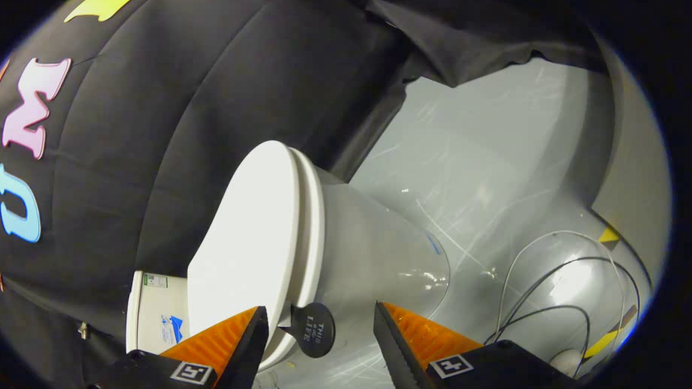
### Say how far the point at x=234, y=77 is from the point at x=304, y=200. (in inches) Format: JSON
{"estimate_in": 21.8}

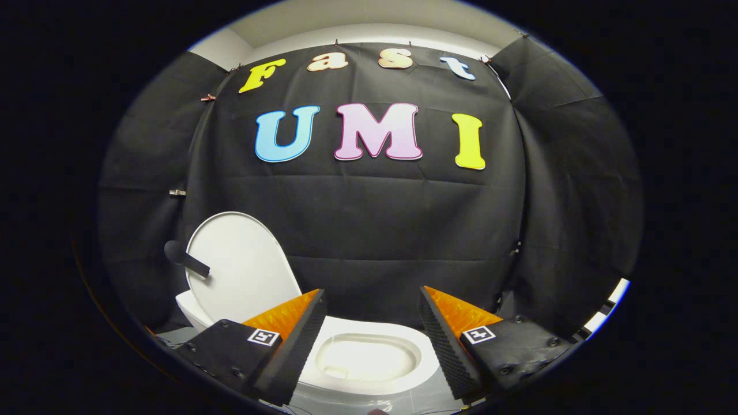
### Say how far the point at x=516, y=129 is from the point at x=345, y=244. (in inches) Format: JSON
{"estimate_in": 43.8}

